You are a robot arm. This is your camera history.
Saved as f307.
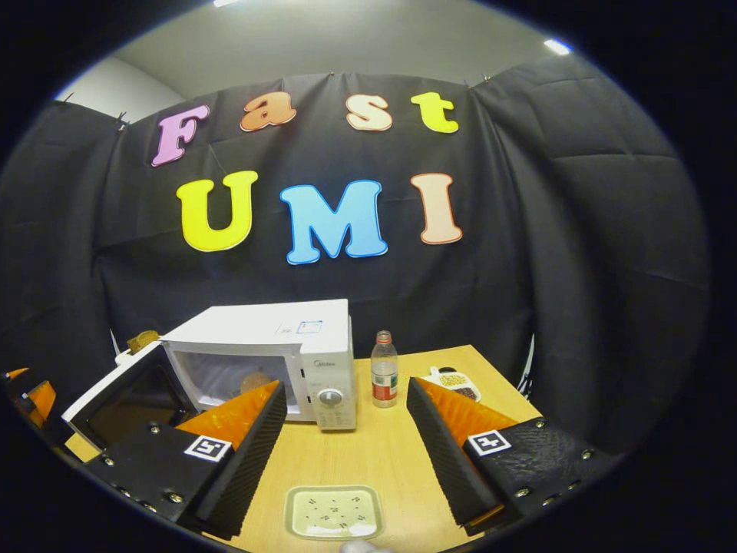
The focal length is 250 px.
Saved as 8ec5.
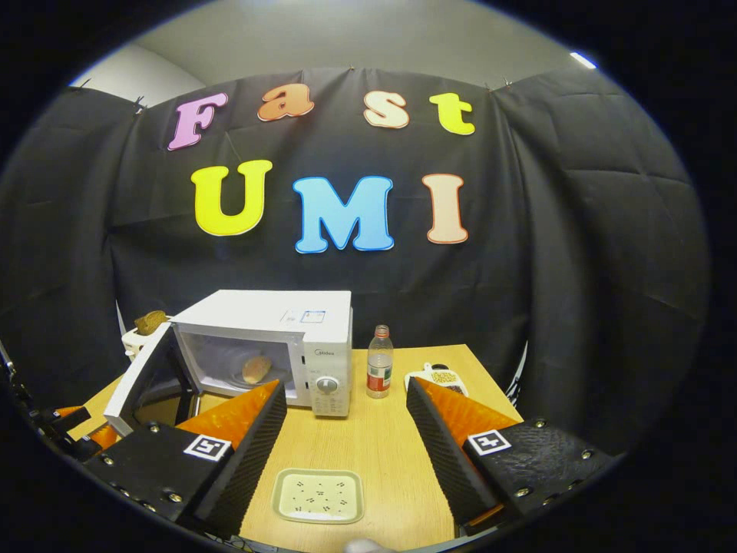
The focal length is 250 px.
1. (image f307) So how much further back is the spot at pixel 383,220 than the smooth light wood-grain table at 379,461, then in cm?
50.8
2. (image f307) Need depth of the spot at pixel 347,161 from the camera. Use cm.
80.3
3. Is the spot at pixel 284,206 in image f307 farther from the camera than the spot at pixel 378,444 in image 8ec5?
yes
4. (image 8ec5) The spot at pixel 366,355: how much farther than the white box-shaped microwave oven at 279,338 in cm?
34.3
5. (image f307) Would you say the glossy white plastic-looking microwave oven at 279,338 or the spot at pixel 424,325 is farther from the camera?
spot at pixel 424,325
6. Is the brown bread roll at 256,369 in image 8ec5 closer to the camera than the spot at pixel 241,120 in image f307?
yes
